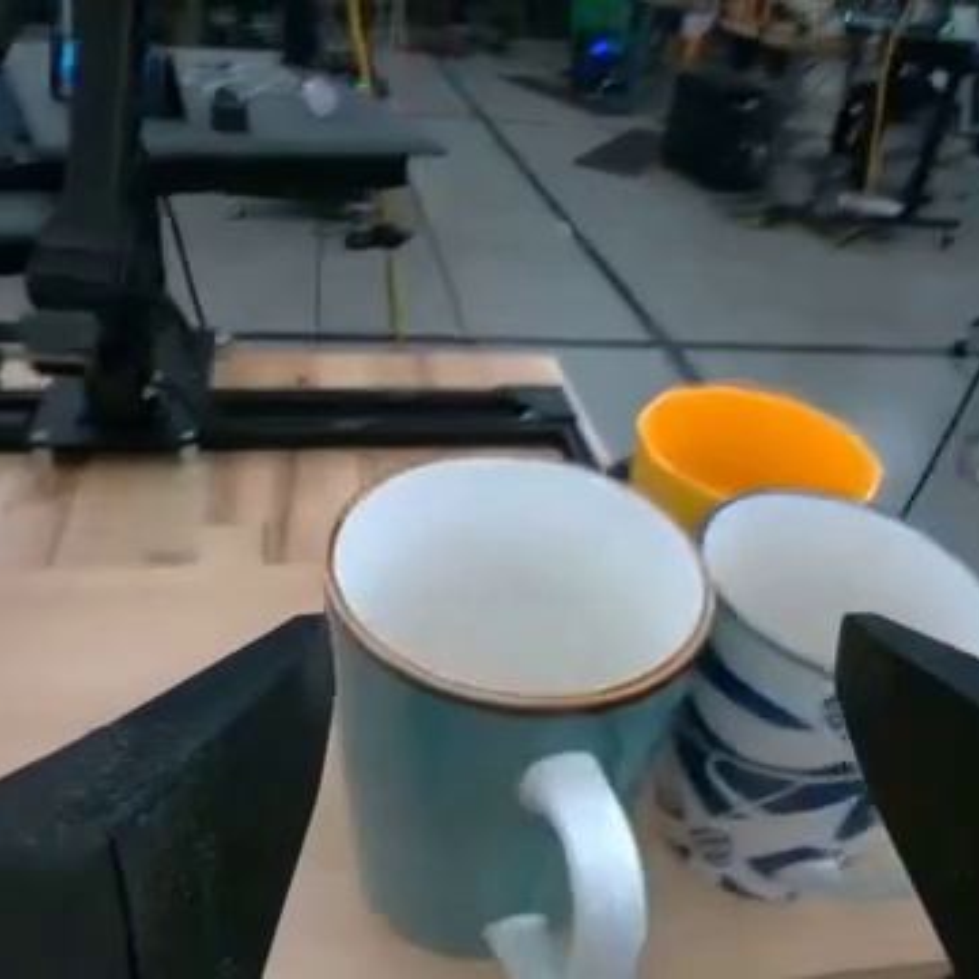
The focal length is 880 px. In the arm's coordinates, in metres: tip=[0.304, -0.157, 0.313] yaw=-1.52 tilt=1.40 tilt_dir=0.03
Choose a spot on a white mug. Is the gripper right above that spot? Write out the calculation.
White mug: pixel (518, 692)
Where the gripper would land: below the picture
Offset right in the picture ~ -0.002 m
Offset up in the picture ~ 0.050 m
Picture right, in the arm's axes = (cos(yaw), sin(yaw)) = (cos(-1.52), sin(-1.52)) = (0.051, -0.999)
Picture up, in the arm's axes = (-sin(yaw), cos(yaw)) = (0.999, 0.051)
Move = offset right * picture right + offset up * picture up = -0.002 * (0.051, -0.999) + 0.050 * (0.999, 0.051) = (0.050, 0.005) m
Goal = tip + move = (0.304, -0.157) + (0.050, 0.005) = (0.354, -0.152) m
Distance to move = sqrt(0.050**2 + 0.005**2) = 0.050 m
Lined up (within 0.02 m)? 0.050 >= 0.02, so no
